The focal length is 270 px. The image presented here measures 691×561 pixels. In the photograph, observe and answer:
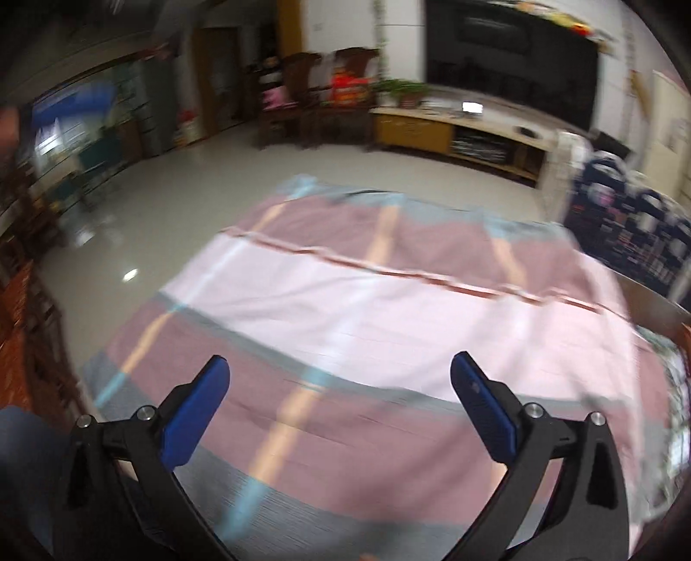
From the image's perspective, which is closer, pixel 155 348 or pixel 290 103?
pixel 155 348

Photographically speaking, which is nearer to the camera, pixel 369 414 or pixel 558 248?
pixel 369 414

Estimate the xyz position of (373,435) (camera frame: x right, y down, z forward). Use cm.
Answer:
(2.5, 12.8, 19.2)

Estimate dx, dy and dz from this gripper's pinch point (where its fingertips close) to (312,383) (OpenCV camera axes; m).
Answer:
(-0.029, 0.059, 0.101)

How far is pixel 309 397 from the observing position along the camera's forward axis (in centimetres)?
22.0

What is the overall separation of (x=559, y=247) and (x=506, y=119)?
2253 mm

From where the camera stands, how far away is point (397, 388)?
0.222m

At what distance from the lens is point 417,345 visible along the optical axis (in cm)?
25.4

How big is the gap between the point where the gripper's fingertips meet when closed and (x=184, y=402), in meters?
0.080

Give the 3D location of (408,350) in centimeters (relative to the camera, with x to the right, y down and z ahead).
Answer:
(6.5, 6.9, 25.2)

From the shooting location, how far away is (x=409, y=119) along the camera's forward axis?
5.892ft

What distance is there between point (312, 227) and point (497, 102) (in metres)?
2.374

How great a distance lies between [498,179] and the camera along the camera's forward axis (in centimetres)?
173.6

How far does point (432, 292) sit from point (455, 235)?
12.4 centimetres

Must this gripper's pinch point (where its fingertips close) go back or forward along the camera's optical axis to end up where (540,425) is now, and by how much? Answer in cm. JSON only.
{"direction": "back", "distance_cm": 7.7}

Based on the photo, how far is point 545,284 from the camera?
295 millimetres

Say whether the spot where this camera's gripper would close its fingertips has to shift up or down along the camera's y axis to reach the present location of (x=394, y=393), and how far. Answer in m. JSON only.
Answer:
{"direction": "down", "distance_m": 0.064}

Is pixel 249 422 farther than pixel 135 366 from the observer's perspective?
No

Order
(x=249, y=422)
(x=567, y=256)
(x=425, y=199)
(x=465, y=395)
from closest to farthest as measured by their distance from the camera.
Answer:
(x=465, y=395)
(x=249, y=422)
(x=567, y=256)
(x=425, y=199)

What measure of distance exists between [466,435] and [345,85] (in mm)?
2389

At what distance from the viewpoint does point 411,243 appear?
0.367 meters

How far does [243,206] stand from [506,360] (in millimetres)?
1610

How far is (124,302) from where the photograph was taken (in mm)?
973

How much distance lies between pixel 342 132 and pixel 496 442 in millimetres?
2888

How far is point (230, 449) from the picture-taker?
18.1 centimetres

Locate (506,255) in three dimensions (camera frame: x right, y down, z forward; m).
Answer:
(0.252, -0.038, 0.351)

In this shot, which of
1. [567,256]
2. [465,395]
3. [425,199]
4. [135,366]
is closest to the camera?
[465,395]
